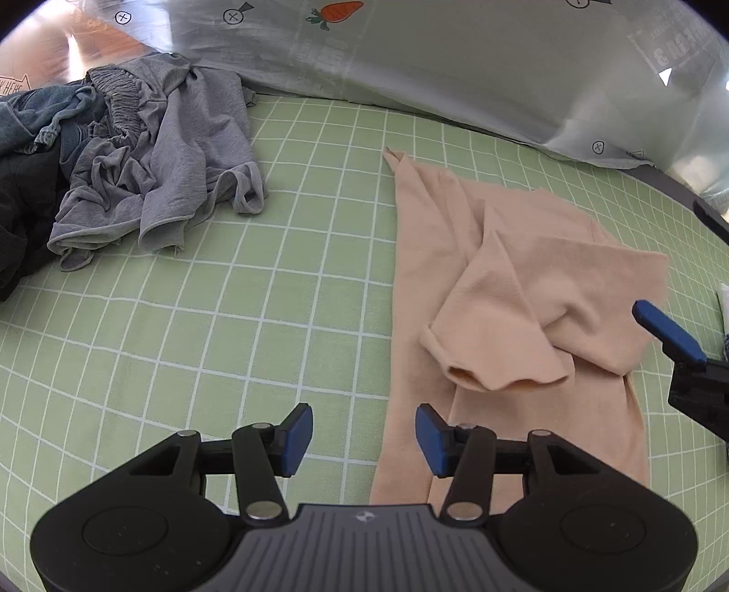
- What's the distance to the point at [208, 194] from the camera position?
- I'd say 0.282 m.
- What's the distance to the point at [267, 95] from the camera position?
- I'd say 0.391 m.
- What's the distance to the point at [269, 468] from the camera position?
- I'd say 0.076 m.
